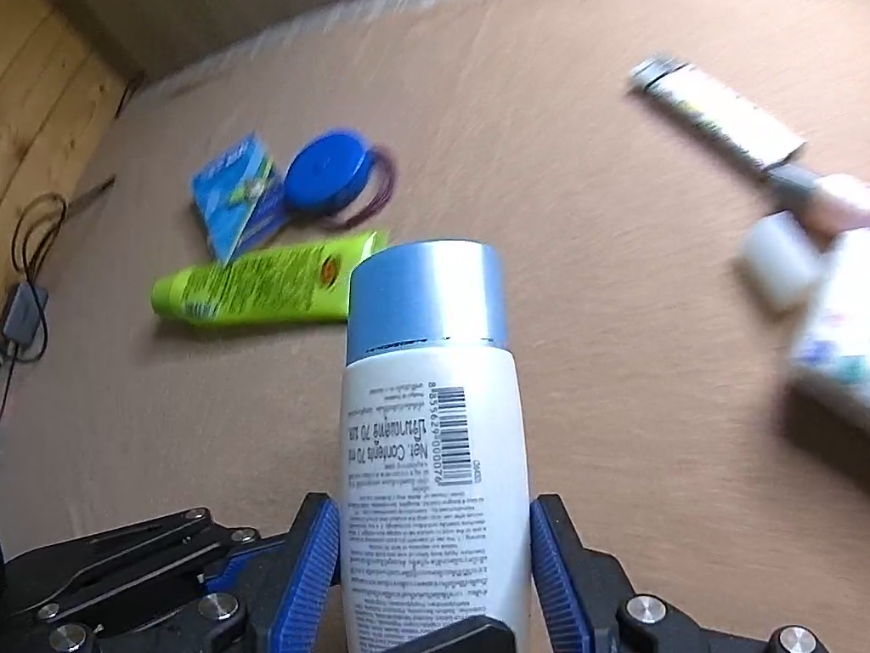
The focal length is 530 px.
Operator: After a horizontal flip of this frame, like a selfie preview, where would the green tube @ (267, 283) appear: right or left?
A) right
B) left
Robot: A
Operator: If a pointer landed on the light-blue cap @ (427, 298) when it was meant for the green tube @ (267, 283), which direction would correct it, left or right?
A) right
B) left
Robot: B
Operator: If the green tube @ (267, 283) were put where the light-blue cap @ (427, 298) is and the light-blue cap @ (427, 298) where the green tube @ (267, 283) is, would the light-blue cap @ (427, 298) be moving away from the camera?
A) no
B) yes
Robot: B
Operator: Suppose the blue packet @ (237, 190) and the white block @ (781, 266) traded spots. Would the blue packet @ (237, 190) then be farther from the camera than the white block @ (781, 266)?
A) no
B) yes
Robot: A
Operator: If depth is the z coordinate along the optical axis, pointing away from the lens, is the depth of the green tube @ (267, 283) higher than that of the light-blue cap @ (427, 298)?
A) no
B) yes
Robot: B
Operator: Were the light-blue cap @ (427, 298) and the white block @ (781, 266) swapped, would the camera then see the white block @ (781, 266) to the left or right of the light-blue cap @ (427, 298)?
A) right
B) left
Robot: B
